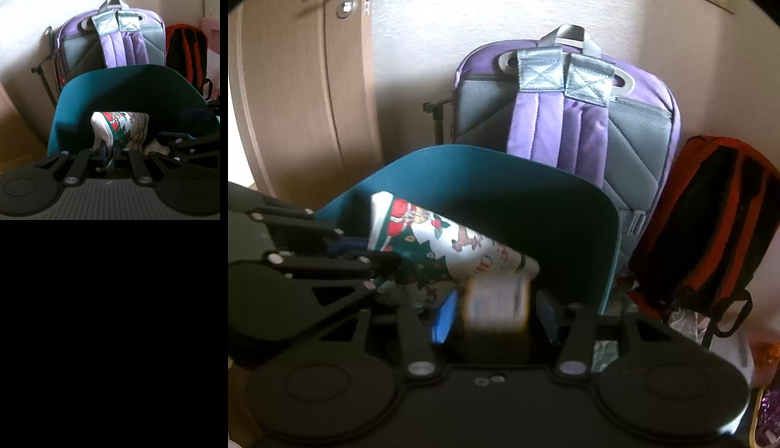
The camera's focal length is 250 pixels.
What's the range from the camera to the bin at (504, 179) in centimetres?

28.4 centimeters.

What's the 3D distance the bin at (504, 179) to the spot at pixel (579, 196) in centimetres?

8.6 centimeters.

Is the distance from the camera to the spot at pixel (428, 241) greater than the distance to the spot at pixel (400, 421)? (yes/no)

Yes.

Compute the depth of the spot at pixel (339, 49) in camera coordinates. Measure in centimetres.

40.2 centimeters.

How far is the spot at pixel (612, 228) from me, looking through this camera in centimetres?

19.3 centimeters.

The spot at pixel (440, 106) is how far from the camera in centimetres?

45.9 centimeters.

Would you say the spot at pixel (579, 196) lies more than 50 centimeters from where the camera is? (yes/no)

No.

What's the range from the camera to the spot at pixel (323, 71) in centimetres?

44.8 centimeters.

